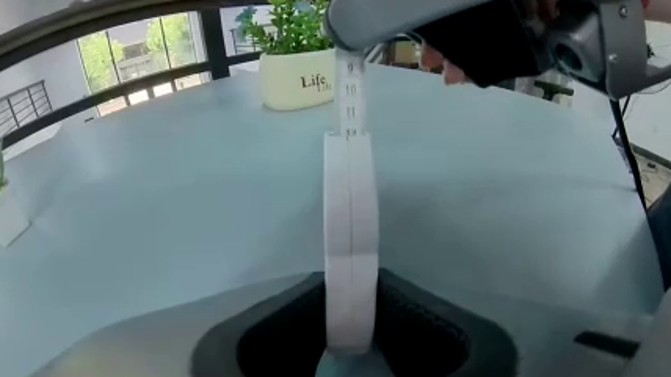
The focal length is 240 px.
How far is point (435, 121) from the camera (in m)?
0.288
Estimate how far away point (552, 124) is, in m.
0.288
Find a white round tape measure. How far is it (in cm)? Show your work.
Position in the image: (351, 226)
Opposite edges: (323, 205), (377, 205)
Apparent size = 377 - 323 = 54 px
True size ~ 2.2 cm
Depth = focal length * true size / apparent size = 240 * 2.2 / 54 = 9.8 cm
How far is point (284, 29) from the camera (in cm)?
29.0
